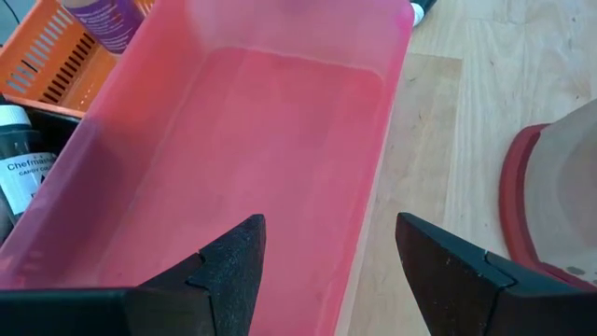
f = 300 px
The horizontal and vertical correction to target the orange basket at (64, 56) is 9 in left and 2 in up.
The gap between the jaw tips and the pink tray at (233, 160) is about 6 in.
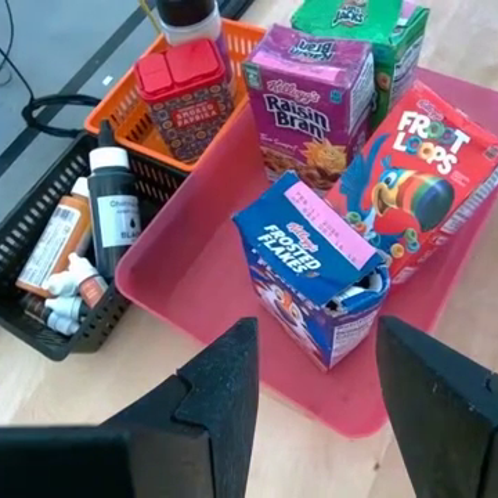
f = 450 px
The gap between the jaw tips and the Raisin Bran carton at (303, 96) is about 8 in.
